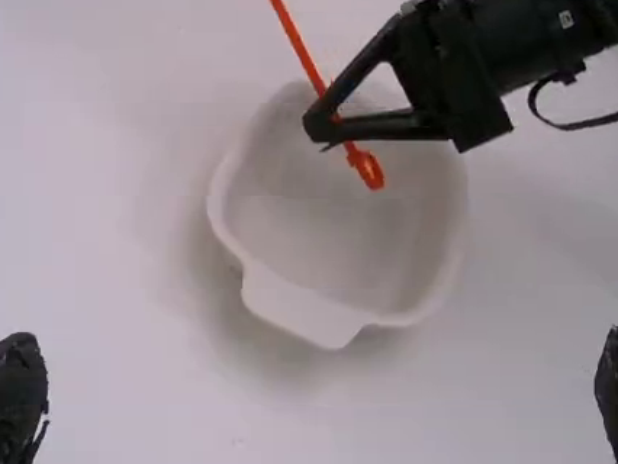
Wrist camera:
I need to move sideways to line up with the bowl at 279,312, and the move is 19 millimeters to the left.
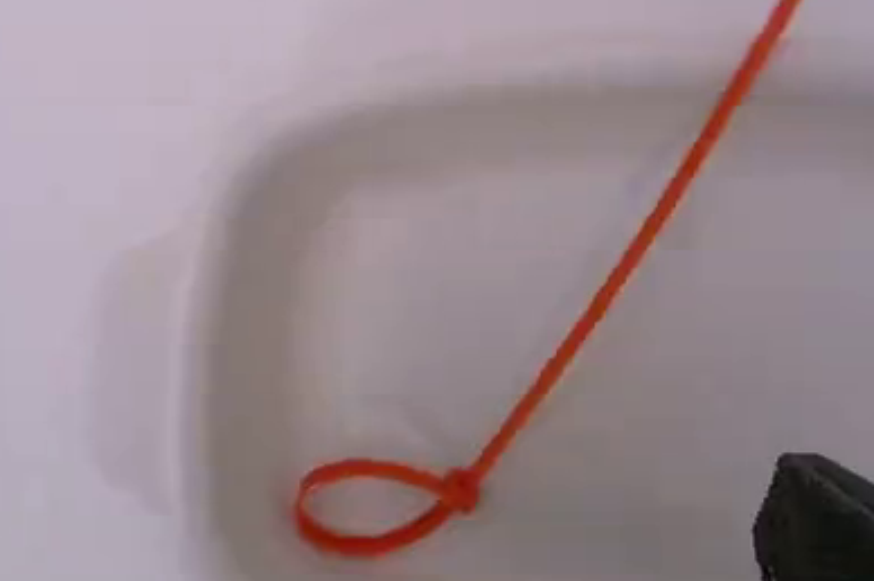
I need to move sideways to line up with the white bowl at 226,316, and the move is 28 millimeters to the left.
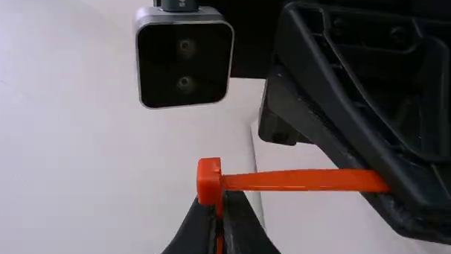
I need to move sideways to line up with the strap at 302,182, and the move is 20 millimeters to the right.
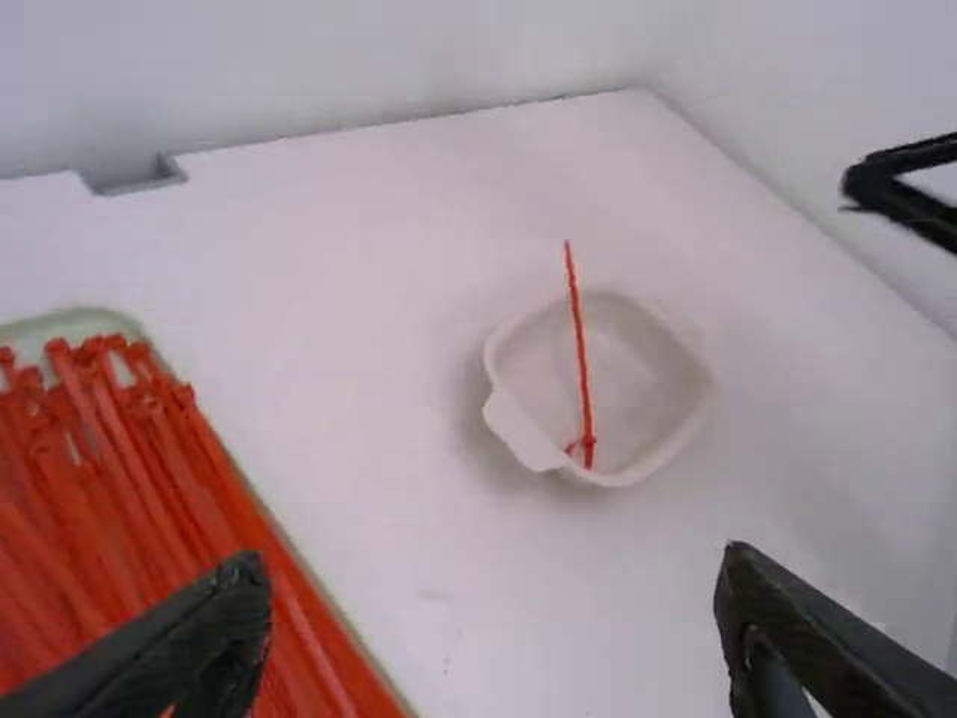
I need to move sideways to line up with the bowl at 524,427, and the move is 20 millimeters to the right.
